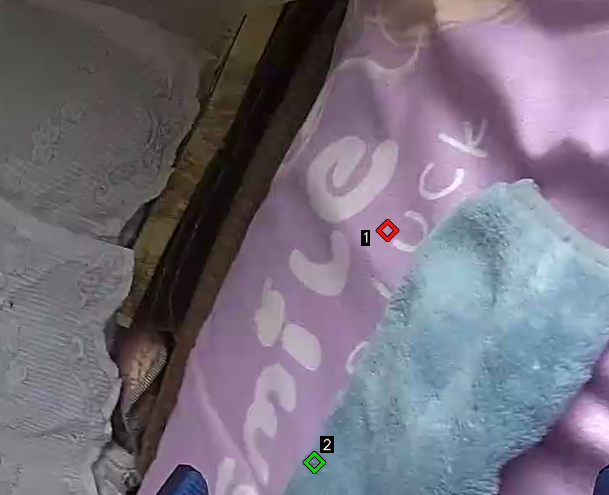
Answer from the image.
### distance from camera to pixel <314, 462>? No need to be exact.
203mm

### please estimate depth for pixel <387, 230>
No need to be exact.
238mm

